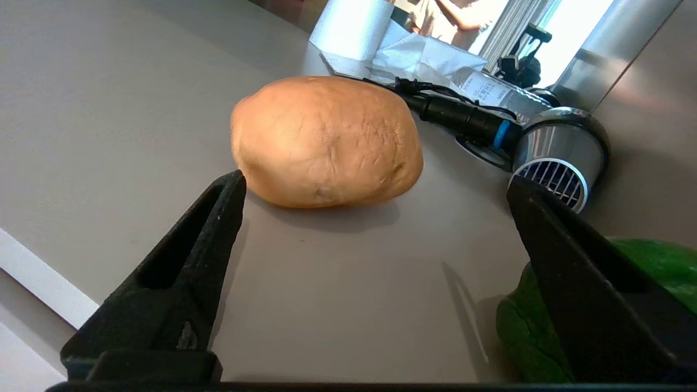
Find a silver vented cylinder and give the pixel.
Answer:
[561,158]

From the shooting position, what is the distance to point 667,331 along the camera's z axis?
66 millimetres

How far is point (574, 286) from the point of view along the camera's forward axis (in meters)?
0.086

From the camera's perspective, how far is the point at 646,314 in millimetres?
70

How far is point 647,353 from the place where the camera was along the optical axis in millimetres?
66

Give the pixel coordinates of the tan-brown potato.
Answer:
(326, 142)

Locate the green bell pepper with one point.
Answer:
(523,326)
